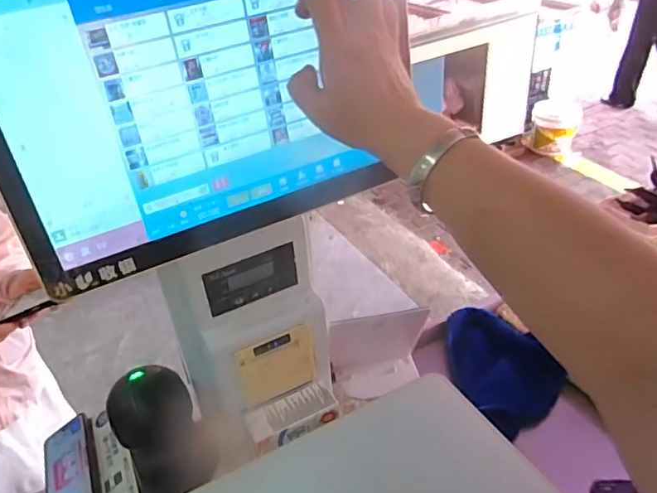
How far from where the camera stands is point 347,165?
517 millimetres

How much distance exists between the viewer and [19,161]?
1.255ft

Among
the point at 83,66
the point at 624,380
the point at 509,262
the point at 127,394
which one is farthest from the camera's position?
the point at 127,394

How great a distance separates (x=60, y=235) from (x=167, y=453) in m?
0.328

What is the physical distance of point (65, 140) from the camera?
0.395m

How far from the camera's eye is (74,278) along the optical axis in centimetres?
42.6

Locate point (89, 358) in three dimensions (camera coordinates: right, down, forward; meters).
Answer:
(-0.997, 0.465, 2.139)

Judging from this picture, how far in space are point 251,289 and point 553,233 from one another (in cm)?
34.3

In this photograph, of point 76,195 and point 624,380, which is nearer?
point 624,380

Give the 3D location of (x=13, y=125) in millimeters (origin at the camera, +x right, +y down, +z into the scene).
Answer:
(-228, -87, 373)

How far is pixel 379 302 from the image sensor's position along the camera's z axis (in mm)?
2406

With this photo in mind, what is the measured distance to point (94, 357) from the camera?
7.042 feet

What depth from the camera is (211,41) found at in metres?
0.423

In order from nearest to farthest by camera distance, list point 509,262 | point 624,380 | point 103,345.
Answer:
point 624,380
point 509,262
point 103,345

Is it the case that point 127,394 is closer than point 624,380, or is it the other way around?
point 624,380

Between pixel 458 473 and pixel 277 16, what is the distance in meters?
0.469

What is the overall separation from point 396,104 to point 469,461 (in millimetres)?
373

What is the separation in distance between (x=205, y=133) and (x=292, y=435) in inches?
14.09

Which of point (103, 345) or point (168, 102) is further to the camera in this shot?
point (103, 345)

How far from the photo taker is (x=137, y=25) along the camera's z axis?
1.288 feet

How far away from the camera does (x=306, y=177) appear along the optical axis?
50.6 cm

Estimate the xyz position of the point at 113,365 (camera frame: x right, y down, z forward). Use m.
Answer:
(-0.907, 0.502, 2.170)

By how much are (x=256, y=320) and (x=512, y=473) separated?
300mm
